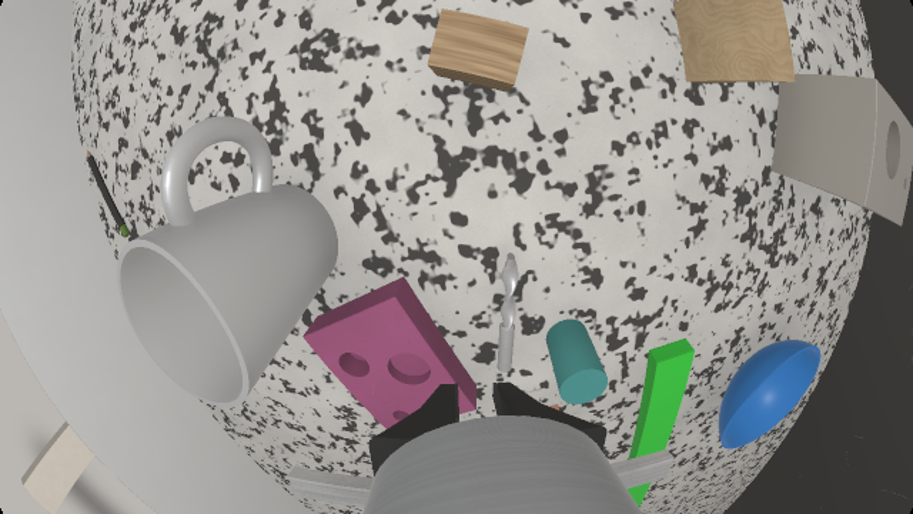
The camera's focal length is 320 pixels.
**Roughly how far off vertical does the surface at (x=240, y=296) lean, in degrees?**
1°

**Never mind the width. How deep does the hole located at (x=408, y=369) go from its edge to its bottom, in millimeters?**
7 mm

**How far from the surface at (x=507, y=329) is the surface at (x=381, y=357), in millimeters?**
69 mm

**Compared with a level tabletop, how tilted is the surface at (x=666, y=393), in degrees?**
0°

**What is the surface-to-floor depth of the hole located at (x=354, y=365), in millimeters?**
15 mm

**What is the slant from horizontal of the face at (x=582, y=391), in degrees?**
0°

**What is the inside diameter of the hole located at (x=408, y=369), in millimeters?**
24 mm

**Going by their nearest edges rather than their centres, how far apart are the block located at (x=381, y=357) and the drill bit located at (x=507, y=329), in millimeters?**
20 mm

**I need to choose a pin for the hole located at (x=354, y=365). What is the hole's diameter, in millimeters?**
19 mm

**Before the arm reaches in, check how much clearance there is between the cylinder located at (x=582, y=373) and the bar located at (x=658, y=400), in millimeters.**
51 mm

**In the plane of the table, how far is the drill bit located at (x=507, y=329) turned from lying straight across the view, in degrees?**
88°

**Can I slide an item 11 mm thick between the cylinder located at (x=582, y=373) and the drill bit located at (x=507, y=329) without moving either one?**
Yes

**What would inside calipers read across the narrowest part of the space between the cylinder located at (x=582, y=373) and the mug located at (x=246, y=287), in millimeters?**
122 mm

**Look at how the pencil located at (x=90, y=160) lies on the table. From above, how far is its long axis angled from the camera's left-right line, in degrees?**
56°

